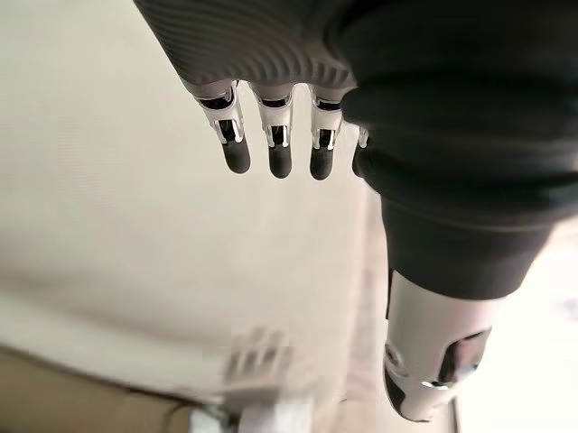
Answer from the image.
Between the spot at <281, 411> and the spot at <425, 327>, the one closer to the camera is the spot at <425, 327>.
From the lens, the spot at <549, 77> is about 1.5 inches away.
The distance between the lens and the spot at <486, 170> is 1.9 inches.
Measured in 3D, the distance from the spot at <499, 13> to the spot at <486, 170> is 0.8 inches.
In terms of distance to the camera, between the spot at <448, 397> and the spot at <499, 13> the larger belongs to the spot at <448, 397>.
From where the picture was taken, the spot at <262, 420> is about 14.9 inches away.
The spot at <262, 420> and the spot at <549, 77> are 17.5 inches apart.
